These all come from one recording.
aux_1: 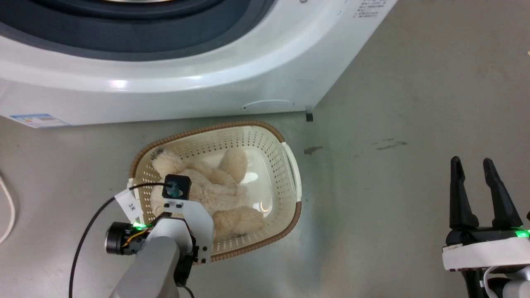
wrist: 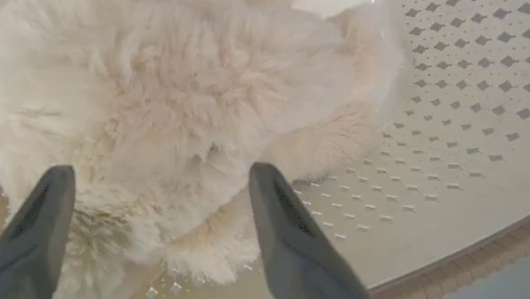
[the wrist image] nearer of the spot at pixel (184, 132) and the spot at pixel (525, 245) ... the spot at pixel (184, 132)
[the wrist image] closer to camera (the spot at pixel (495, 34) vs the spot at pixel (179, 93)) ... the spot at pixel (179, 93)
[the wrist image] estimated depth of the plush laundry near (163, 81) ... 12.6 centimetres
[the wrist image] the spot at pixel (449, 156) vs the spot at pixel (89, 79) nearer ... the spot at pixel (89, 79)
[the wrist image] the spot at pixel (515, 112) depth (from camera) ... 25.0 centimetres
